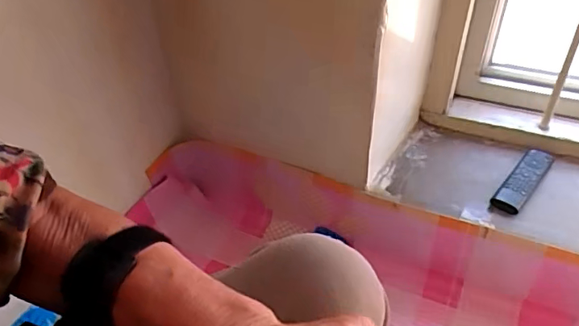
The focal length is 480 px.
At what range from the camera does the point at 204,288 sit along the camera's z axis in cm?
26.8

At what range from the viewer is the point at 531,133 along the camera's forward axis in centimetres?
83.8

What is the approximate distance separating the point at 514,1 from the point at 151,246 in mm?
879

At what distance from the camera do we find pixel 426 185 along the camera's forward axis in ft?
2.580

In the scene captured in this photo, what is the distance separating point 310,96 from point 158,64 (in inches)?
11.75

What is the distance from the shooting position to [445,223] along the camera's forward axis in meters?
0.733

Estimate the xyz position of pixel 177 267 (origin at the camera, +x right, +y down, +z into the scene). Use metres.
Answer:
(-0.066, 0.062, 0.281)

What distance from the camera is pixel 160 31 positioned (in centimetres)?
84.7

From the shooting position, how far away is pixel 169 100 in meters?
1.003

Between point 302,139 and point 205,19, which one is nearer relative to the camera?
point 205,19

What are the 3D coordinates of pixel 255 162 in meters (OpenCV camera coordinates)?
(-0.062, -0.001, 0.858)

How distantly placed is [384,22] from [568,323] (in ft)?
1.794

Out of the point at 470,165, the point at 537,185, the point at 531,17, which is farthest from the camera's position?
the point at 531,17

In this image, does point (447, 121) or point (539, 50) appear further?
point (539, 50)

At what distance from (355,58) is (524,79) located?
349 millimetres

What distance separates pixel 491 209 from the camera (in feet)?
2.401

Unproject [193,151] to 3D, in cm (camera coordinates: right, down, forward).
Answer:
(-17.5, -2.1, 87.5)

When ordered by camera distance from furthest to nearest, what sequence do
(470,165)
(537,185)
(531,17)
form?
1. (531,17)
2. (470,165)
3. (537,185)

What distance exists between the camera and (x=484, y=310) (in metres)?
0.803

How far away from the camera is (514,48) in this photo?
3.209ft

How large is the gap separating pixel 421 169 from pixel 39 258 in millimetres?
658

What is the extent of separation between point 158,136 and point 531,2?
0.796 meters
